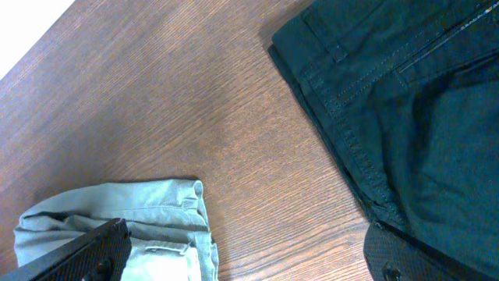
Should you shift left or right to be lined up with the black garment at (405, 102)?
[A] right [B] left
A
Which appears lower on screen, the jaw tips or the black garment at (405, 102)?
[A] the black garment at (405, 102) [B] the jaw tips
B
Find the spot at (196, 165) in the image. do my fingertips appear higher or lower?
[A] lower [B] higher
A
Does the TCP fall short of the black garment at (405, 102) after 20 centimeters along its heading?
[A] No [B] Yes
A
